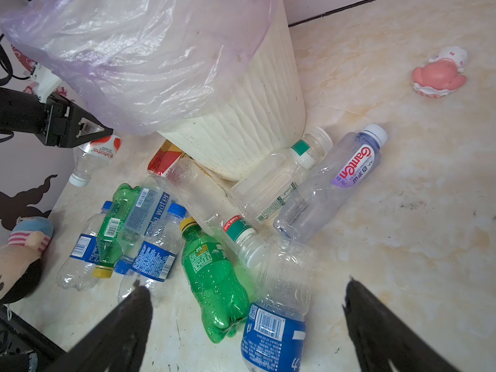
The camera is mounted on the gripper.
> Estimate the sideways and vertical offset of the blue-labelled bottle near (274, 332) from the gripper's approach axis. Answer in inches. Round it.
right 1 in and down 6 in
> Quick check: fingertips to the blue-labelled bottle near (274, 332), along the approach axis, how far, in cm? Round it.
7 cm
